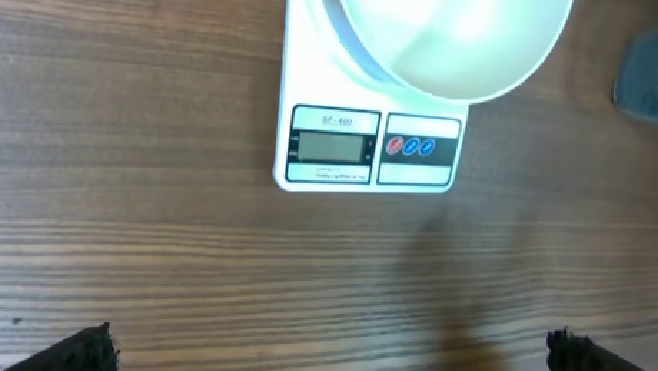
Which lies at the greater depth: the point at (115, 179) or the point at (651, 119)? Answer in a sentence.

For the point at (115, 179) versus the point at (651, 119), the deeper object is the point at (651, 119).

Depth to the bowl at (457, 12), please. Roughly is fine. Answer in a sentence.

Looking through the camera, the bowl at (457, 12) is about 324 millimeters away.

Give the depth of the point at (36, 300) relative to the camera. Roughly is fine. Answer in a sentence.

From the lens, the point at (36, 300) is about 300 millimeters away.

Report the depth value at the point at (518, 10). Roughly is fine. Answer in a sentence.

In camera coordinates, the point at (518, 10) has a depth of 305 millimeters.

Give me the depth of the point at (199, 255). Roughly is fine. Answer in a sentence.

The image puts the point at (199, 255) at a depth of 333 millimeters.

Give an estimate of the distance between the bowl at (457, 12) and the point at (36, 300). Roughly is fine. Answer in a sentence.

distance from the bowl at (457, 12) to the point at (36, 300) is roughly 340 millimeters

